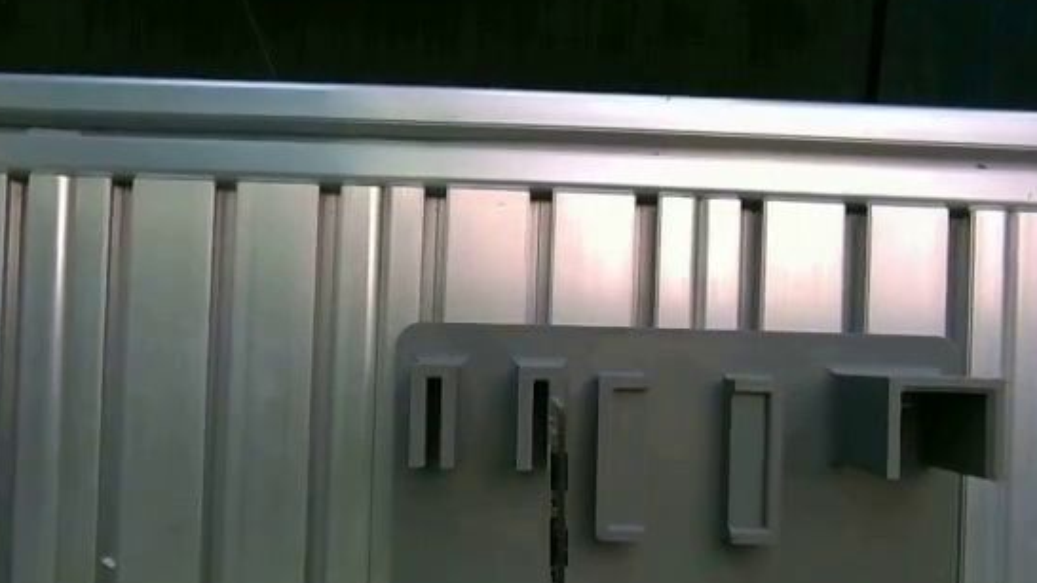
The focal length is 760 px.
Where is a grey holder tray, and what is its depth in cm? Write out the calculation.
Location: (766, 490)
Endpoints: (394, 533), (958, 556)
Size in the image = √((958 − 394)² + (556 − 533)²) = 564 px
Actual size ≈ 20.7 cm
Distance from the camera = focal length × actual size / size in the image = 760 × 20.7 / 564 = 27.9 cm
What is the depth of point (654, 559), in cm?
27.3
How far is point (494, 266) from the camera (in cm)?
28.1
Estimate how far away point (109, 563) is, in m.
0.281
